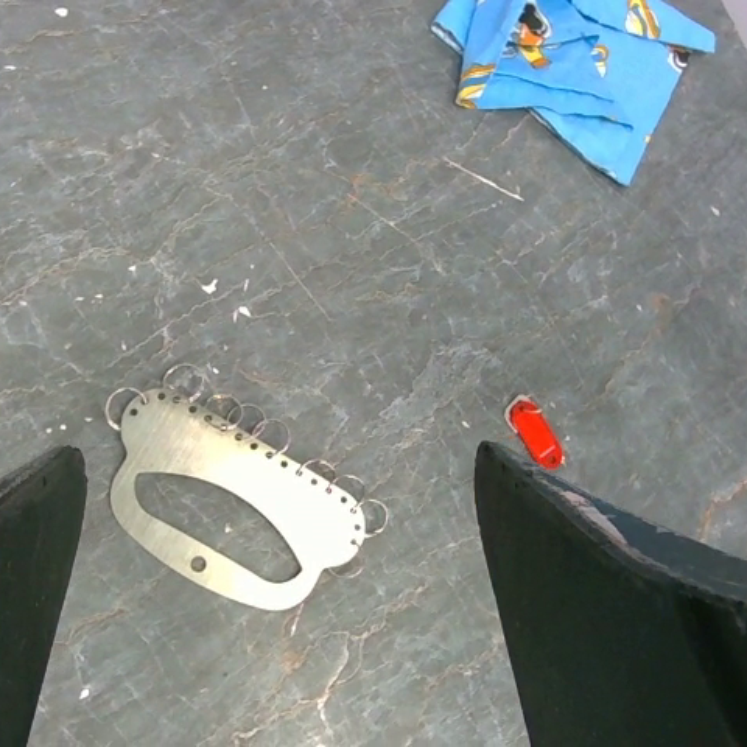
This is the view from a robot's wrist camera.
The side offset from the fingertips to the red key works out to 6.3 inches right.
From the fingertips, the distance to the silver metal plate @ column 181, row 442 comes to 9.0 inches.
